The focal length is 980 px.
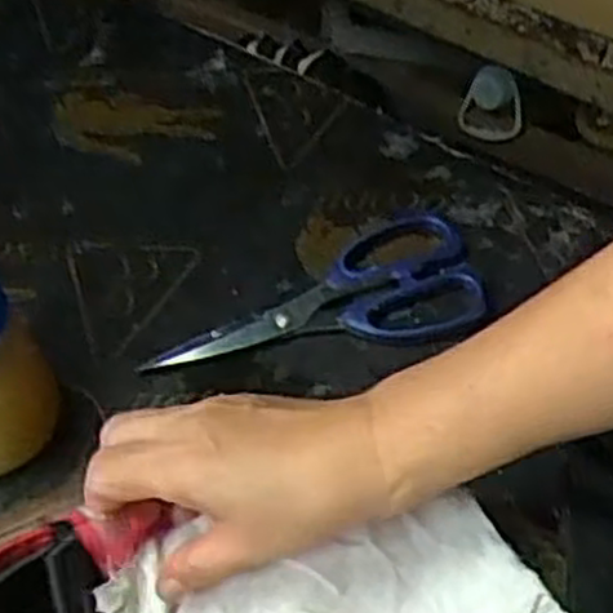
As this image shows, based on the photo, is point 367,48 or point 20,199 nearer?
point 20,199

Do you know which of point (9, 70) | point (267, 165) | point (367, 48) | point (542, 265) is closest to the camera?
point (542, 265)

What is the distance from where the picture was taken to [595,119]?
4.054 ft

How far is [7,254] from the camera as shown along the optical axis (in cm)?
60.4

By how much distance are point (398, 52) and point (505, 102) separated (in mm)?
506

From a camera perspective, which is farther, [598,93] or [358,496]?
[598,93]

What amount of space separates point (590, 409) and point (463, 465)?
5.2 cm

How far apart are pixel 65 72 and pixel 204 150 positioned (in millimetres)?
127

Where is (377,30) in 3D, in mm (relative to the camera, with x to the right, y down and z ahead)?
(128, -485, 1762)

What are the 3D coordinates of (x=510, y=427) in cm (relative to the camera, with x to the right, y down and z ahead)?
(7.5, 4.5, 35.4)

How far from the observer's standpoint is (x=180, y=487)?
0.382 m

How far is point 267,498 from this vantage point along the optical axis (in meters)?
0.372

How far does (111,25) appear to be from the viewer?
72.6 cm

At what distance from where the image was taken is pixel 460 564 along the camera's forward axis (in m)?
0.406

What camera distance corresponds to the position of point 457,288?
0.548m

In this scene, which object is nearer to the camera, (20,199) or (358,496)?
(358,496)

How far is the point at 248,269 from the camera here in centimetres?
57.5

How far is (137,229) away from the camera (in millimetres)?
605

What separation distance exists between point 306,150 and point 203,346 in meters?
0.154

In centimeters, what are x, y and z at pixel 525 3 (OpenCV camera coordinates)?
(25.1, -34.5, 112.5)

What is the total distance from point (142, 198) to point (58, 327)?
10.0 centimetres

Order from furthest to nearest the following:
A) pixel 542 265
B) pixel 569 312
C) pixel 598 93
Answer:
1. pixel 598 93
2. pixel 542 265
3. pixel 569 312

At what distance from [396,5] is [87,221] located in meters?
0.745
